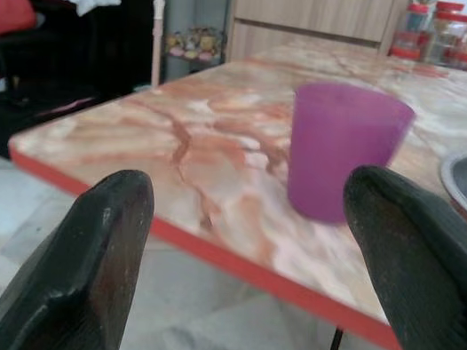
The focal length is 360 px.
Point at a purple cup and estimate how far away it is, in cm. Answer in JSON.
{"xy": [340, 150], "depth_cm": 20.8}
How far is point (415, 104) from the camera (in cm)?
54.5
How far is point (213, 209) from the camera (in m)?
0.246
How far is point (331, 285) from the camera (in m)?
0.196
